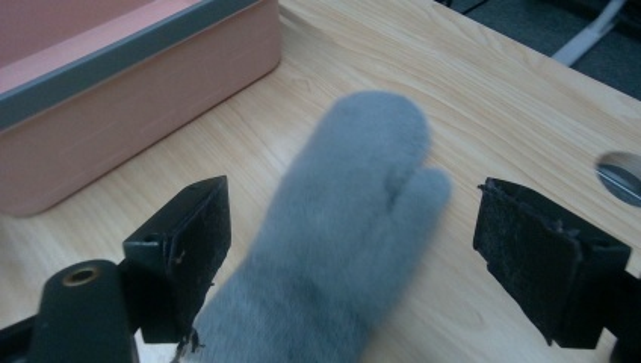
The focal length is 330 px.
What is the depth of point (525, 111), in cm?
27.8
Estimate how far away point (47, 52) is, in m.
0.31
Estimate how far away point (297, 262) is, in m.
0.18
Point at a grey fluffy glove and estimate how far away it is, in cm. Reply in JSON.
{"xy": [310, 292], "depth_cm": 17.3}
